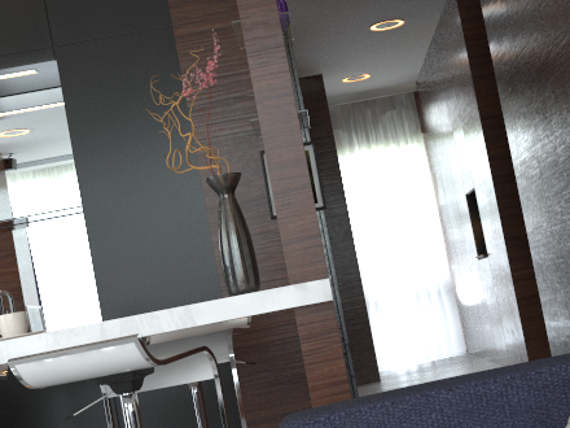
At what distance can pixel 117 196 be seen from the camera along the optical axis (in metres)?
4.71

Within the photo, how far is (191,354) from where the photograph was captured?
317 centimetres

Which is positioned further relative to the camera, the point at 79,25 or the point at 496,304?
the point at 496,304

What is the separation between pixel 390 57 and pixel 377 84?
111cm

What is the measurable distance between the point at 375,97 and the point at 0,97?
578 centimetres

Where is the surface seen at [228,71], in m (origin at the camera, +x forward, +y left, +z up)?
(4.59, 0.22, 0.56)

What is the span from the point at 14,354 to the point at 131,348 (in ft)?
1.24

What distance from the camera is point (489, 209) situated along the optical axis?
7.51 meters

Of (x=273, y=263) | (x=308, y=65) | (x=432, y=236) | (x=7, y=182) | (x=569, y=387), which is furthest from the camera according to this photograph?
(x=432, y=236)

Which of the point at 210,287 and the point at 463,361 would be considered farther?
the point at 463,361

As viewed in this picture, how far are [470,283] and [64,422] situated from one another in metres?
5.16

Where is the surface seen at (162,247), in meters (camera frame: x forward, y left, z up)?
(4.68, 0.49, -0.13)

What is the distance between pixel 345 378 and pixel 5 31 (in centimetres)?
242

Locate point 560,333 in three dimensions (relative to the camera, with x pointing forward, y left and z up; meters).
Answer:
(5.87, -1.44, -0.63)

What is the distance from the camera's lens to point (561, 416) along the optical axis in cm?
205

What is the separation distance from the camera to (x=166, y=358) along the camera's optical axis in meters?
3.03

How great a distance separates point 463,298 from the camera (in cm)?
1000

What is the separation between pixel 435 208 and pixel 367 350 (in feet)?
6.30

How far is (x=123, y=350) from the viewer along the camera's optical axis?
9.64 feet

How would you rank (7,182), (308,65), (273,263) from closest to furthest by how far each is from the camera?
(273,263) → (7,182) → (308,65)

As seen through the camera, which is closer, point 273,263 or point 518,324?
point 273,263

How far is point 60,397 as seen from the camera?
465 centimetres

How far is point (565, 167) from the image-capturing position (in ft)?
16.5
